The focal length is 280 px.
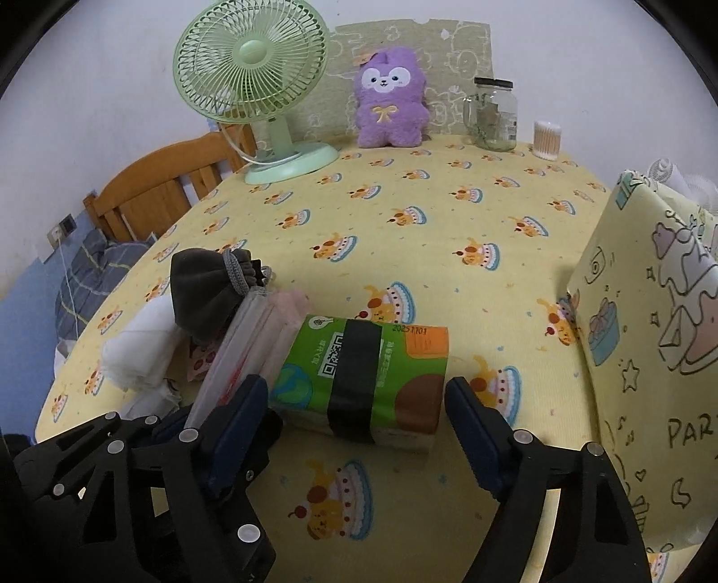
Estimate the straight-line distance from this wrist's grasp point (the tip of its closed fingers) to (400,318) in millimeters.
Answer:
50

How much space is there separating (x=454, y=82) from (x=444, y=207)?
0.397m

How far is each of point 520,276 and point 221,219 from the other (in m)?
0.342

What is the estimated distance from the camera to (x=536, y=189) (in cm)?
26.6

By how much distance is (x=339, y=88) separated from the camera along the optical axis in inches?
17.52

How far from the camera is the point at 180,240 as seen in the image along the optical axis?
0.299 metres

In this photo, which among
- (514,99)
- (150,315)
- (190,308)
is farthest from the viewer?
(514,99)

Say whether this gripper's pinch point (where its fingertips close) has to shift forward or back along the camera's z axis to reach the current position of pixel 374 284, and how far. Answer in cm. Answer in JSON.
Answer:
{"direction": "forward", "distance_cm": 5.5}

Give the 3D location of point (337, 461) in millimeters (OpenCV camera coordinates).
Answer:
(-9, 68, 108)

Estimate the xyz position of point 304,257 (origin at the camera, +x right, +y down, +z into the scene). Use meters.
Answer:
(-0.043, -0.041, 0.220)

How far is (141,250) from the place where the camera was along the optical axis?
27.63 inches

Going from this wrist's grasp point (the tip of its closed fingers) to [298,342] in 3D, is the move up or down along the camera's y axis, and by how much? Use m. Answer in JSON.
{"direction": "up", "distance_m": 0.021}

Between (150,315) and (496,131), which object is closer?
(150,315)

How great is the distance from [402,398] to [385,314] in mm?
71

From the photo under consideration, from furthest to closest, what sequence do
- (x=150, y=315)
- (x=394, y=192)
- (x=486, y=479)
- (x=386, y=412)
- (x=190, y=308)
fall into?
(x=394, y=192), (x=150, y=315), (x=190, y=308), (x=386, y=412), (x=486, y=479)

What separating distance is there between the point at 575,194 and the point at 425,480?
14.75 inches

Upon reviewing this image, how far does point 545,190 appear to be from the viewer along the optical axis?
0.263m

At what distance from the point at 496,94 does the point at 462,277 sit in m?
0.399

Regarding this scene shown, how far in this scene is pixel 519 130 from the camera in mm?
422

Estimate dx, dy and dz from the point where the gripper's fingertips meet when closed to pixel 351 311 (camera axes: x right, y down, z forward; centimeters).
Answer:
(-0.4, -3.4, 4.1)

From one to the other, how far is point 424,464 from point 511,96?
0.534 m

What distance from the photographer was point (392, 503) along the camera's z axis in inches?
3.60

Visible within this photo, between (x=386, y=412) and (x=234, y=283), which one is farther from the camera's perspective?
(x=234, y=283)

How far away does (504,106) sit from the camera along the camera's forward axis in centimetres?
32.6

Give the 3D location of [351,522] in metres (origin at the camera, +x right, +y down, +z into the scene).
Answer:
(-0.002, 0.087, 0.087)

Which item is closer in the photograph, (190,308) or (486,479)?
(486,479)

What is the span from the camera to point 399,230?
0.228 metres
